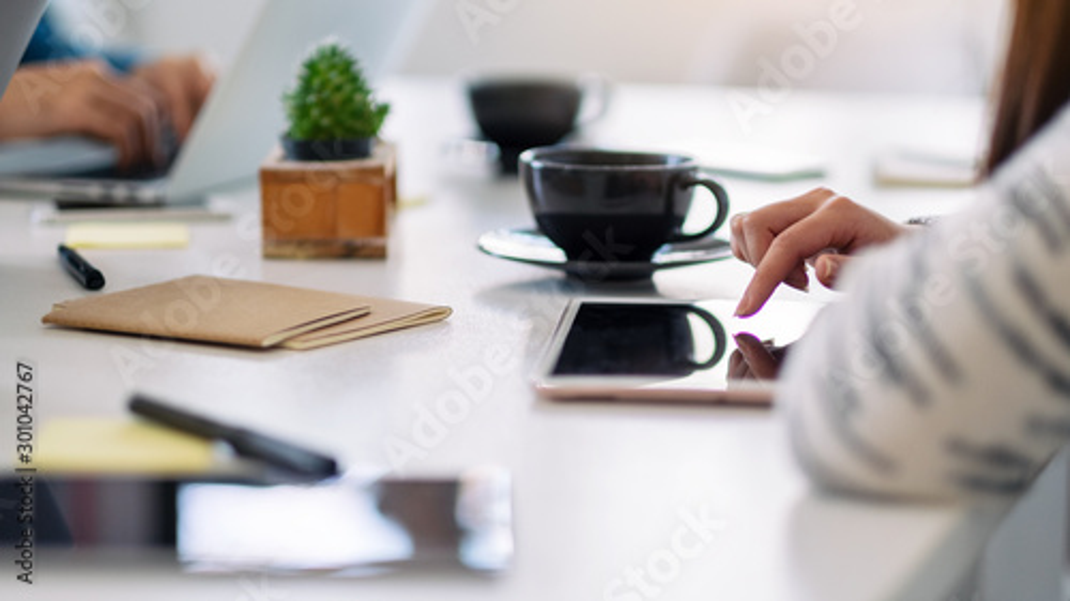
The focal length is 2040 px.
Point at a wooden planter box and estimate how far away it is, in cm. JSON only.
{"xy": [328, 206], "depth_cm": 129.4}
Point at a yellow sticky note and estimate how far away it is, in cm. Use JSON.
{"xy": [118, 448], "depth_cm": 89.9}
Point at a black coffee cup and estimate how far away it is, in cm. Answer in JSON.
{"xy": [615, 199], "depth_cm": 121.7}
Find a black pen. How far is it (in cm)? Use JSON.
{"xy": [238, 439], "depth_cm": 89.5}
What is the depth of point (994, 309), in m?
0.824
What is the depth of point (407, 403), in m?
0.976
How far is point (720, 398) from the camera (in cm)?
97.5
